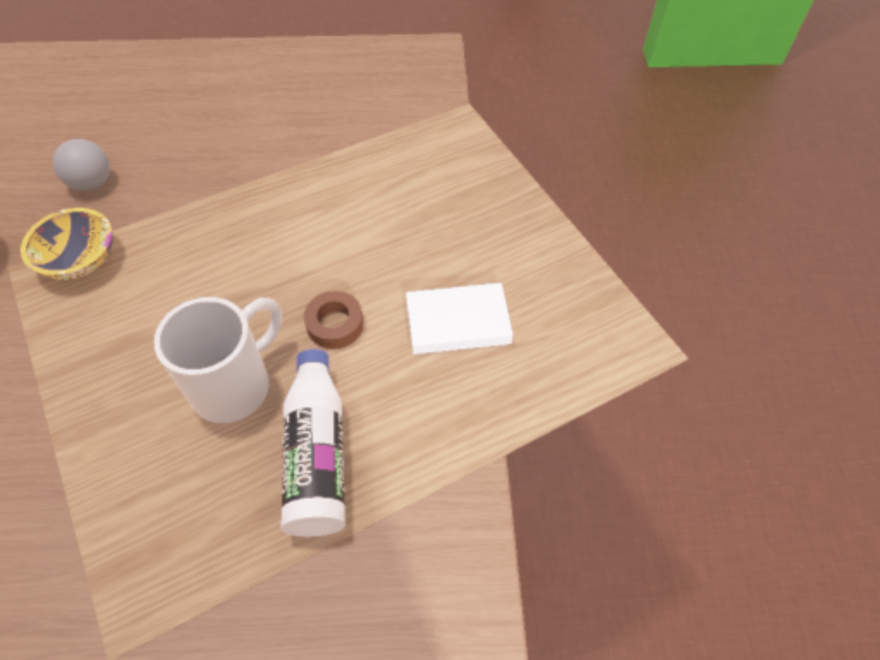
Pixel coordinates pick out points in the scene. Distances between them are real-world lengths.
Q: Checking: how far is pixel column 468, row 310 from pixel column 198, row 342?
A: ~0.257 m
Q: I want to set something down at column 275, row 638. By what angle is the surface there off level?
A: ~0°
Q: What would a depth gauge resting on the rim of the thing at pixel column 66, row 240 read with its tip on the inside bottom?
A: ~0.030 m
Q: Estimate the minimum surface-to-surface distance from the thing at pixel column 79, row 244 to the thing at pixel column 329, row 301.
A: ~0.218 m
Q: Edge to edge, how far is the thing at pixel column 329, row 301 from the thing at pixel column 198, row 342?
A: ~0.025 m
